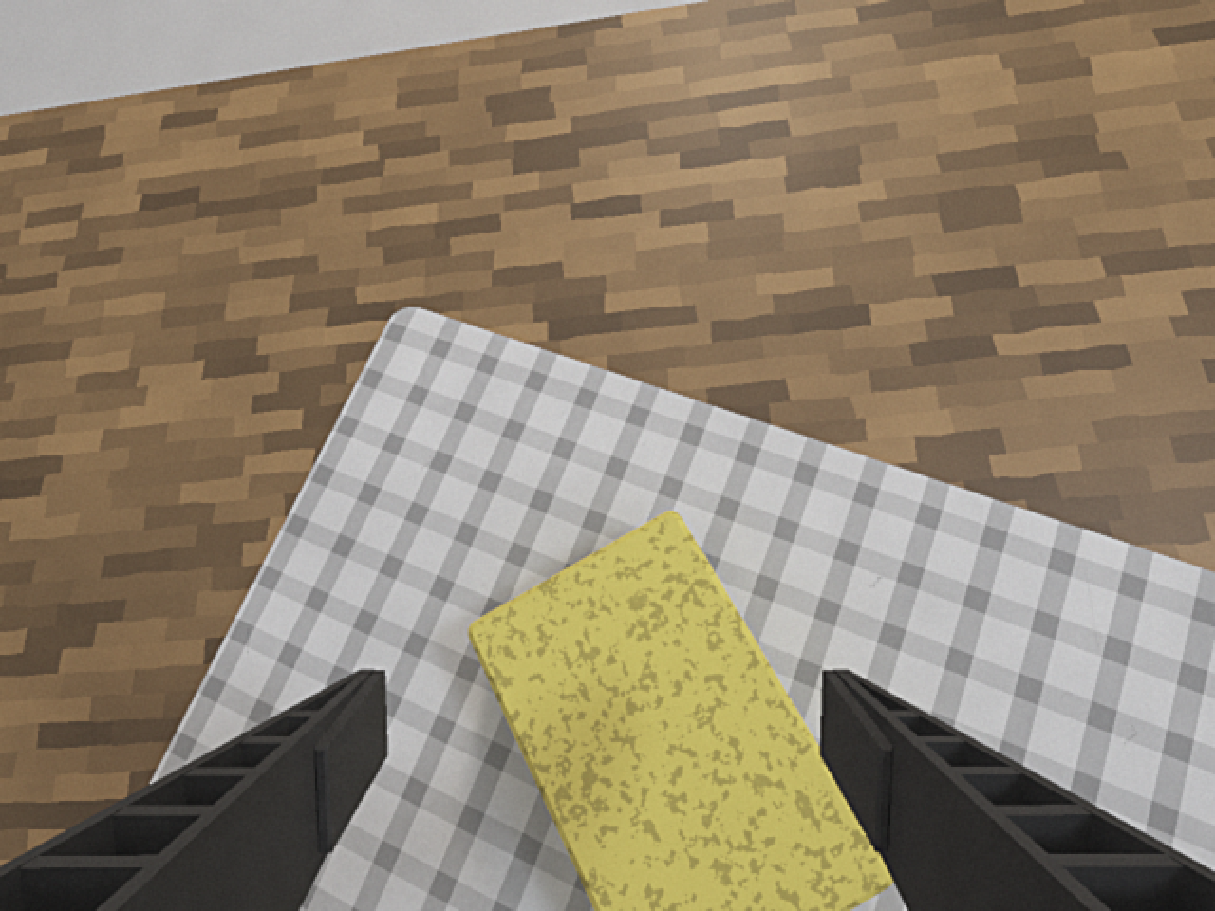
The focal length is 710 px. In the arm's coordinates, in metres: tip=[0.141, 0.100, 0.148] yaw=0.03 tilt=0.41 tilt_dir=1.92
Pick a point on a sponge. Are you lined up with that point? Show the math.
Sponge: pixel (669, 739)
Where the gripper would land: (639, 695)
Gap right in the picture ≈ 0.008 m
Gap up in the picture ≈ -0.012 m
Picture right, in the arm's axes = (cos(yaw), sin(yaw)) = (cos(0.03), sin(0.03)) = (1.000, 0.030)
Picture up, in the arm's axes = (-sin(yaw), cos(yaw)) = (-0.030, 1.000)
Move = gap right × picture right + gap up × picture up = 0.008 × (1.000, 0.030) + (-0.012) × (-0.030, 1.000) = (0.008, -0.012) m
Target = tip + move = (0.141, 0.100) + (0.008, -0.012) = (0.149, 0.088) m
Distance to move = √(0.008² + (-0.012)²) = 0.014 m
Lined up (within 0.02 m)? 0.014 < 0.02, so yes
